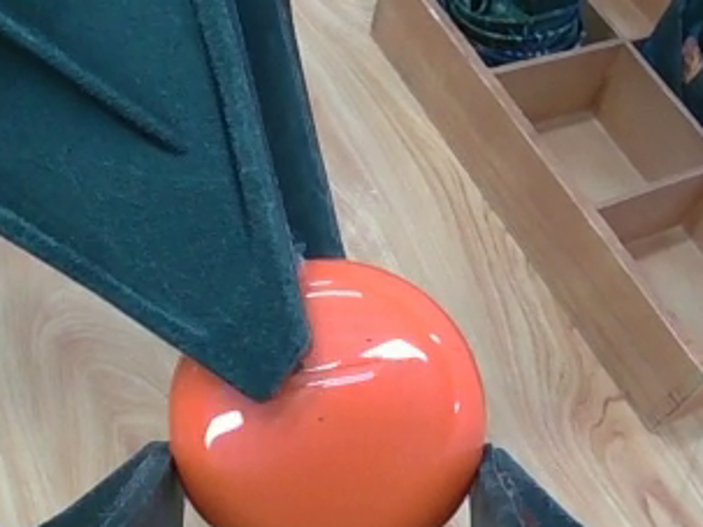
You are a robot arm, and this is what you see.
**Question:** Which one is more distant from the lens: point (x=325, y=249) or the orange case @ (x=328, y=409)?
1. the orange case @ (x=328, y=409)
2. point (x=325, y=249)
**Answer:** 2

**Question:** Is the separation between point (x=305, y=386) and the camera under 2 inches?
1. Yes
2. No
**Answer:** 2

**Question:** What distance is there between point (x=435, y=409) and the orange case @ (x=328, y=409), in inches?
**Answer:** 0.6 inches

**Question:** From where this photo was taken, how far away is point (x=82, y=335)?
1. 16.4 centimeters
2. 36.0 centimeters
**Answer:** 2

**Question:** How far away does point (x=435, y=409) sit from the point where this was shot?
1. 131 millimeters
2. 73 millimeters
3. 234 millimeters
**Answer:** 1

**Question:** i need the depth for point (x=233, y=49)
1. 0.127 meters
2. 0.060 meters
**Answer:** 1

